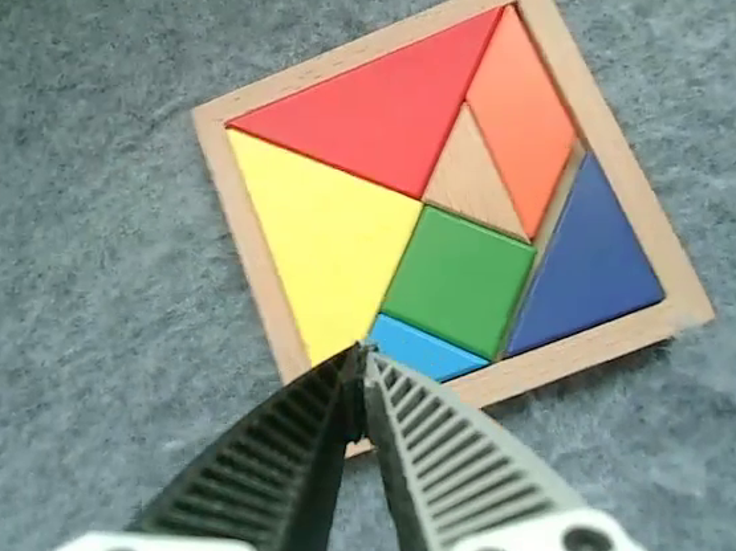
**Question:** Compute the depth of the orange parallelogram in camera coordinates.
**Answer:** 7.1in

**Question:** How far apart, point to point, are the square wooden tray at pixel (371, 54) and the yellow triangle at pixel (320, 236)?
**Answer:** 2.4in

**Question:** How far into the scene is the light blue triangle at pixel (423, 350), counting from the camera?
**Answer:** 6.7in

**Question:** Planning a pinch grasp: is the green square narrower than the 0.65in finger gap? Answer yes or no.
**Answer:** No

**Question:** Depth estimate for the bare-wood triangle at pixel (475, 176), please.
**Answer:** 7.1in

